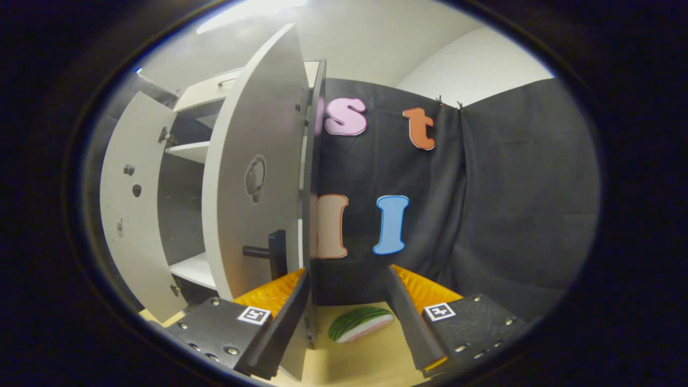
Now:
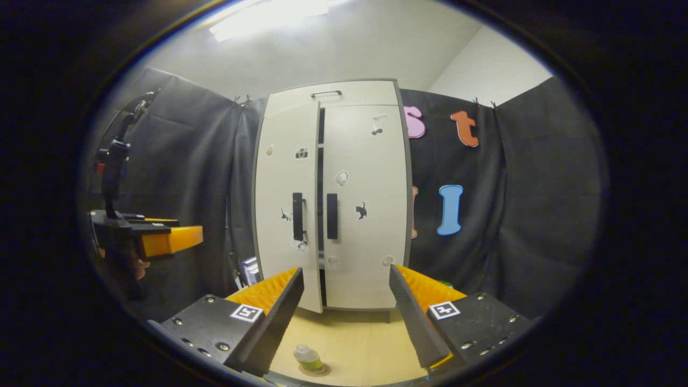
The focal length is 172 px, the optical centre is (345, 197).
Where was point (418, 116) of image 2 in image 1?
[360, 110]
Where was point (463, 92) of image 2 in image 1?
[427, 91]
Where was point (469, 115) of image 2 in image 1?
[427, 113]
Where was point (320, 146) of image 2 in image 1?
[206, 144]
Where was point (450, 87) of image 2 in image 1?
[414, 89]
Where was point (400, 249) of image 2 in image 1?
hidden
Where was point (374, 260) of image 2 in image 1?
hidden
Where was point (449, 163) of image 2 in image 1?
[393, 168]
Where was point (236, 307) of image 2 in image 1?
on the gripper
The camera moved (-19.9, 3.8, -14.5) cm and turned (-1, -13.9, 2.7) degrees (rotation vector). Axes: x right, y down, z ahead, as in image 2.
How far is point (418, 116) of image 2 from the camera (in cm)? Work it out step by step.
Same point in image 1: (360, 110)
Lens distortion: too large to triangulate
Depth by eye ≈ 83.6 cm
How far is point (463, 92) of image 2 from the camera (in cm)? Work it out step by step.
Same point in image 1: (427, 91)
Lens distortion: too large to triangulate
Depth by eye ≈ 109.9 cm
